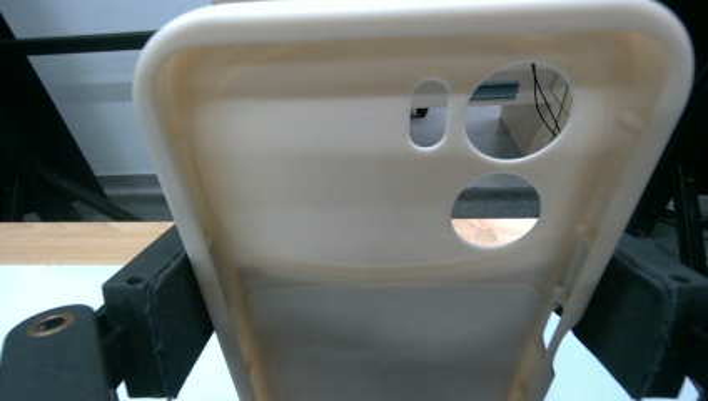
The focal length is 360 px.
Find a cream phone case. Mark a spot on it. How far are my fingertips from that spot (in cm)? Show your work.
Where the fingertips would meet: pixel (381, 221), depth ≈ 11.2 cm
Cream phone case: pixel (401, 208), depth ≈ 7.0 cm
Ahead = object depth − fingertip depth = 7.0 − 11.2 = -4.2 cm
Right of the fingertips ≈ 0.1 cm
Down from the fingertips ≈ -0.5 cm
Total distance = √(ahead² + right² + down²) = √((-4.2)² + 0.1² + (-0.5)²) = 4.2 cm
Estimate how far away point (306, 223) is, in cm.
7.2
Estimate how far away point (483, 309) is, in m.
0.08
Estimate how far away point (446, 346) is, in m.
0.09
